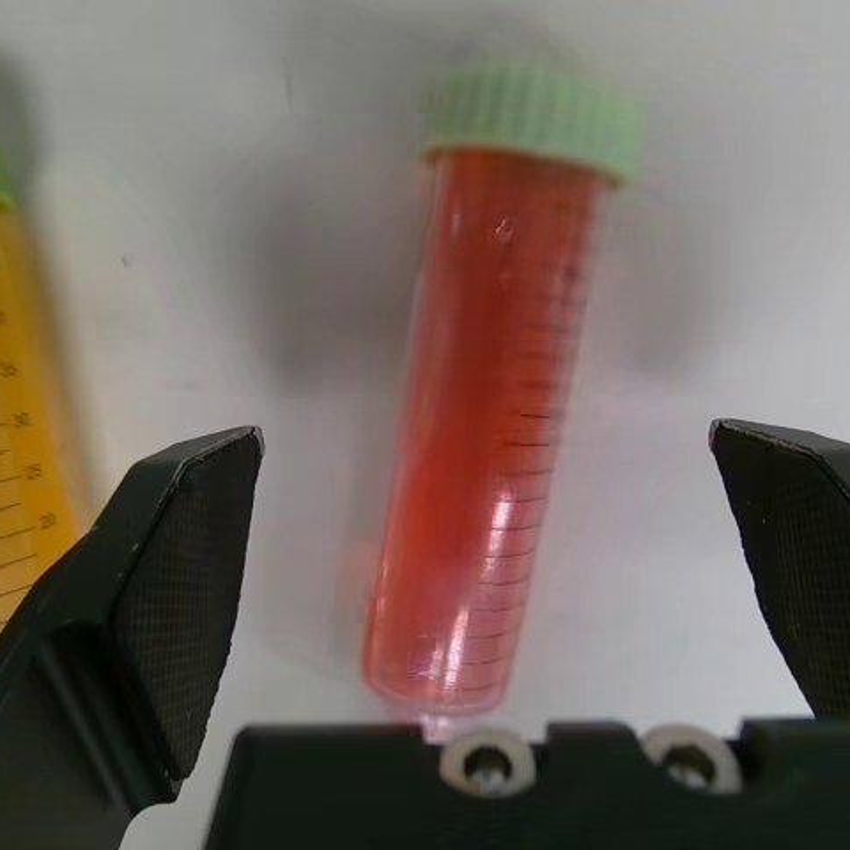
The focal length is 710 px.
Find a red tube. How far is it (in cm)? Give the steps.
Location: (489, 408)
Edge pixels: (448, 718), (541, 68)
Size in the image = sqrt((541 - 448)**2 + (718 - 68)**2) = 657 px
Real size ~ 10.6 cm
Depth = focal length * real size / size in the image = 710 * 10.6 / 657 = 11.5 cm
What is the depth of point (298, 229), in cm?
12.3
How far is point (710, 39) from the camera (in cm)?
11.7
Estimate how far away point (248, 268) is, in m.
0.12
